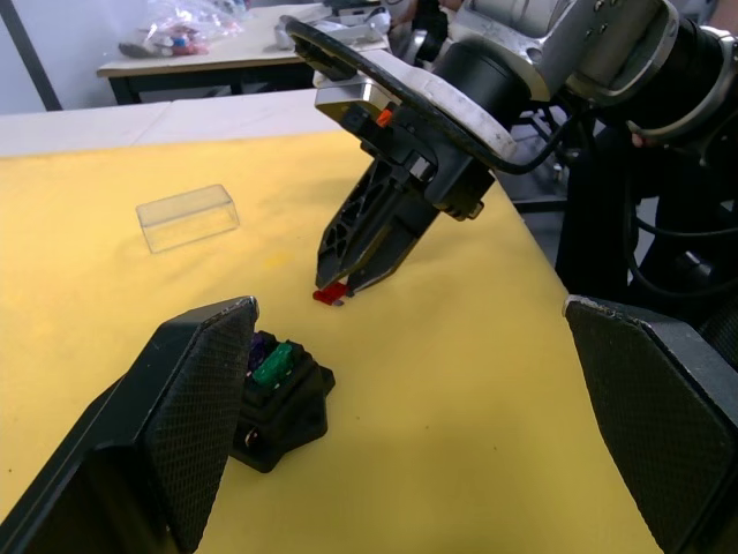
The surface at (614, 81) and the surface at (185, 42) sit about 97.0 cm from each other.
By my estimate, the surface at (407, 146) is 18.5 cm from the camera.
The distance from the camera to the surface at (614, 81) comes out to 21.1 cm.
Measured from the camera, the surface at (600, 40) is 19.1 cm away.
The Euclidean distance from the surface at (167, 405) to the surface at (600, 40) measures 21.6 cm.
